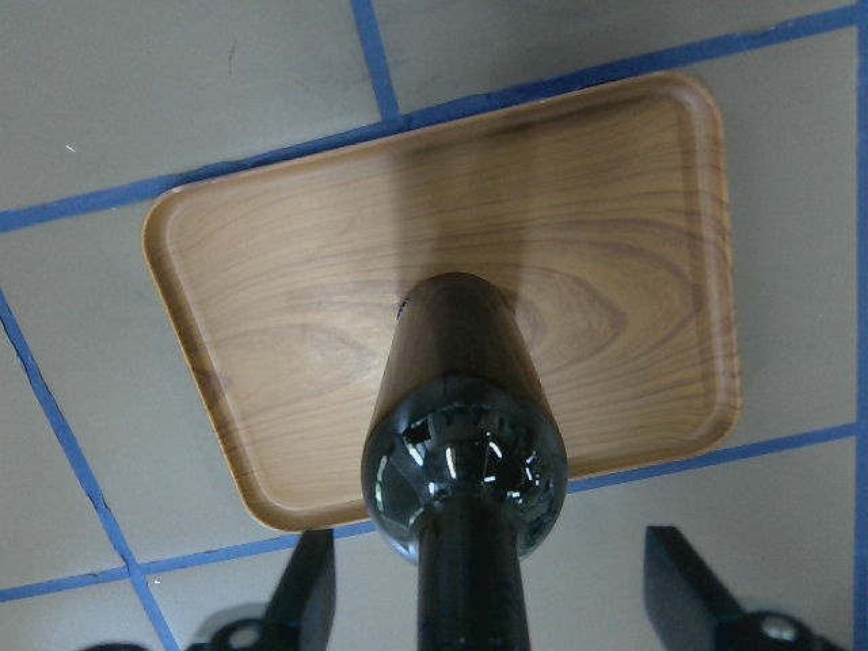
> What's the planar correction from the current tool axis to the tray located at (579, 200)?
right: 6.4 cm, up: 10.7 cm
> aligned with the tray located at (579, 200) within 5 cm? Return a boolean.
false
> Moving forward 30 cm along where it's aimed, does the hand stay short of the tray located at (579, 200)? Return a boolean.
false
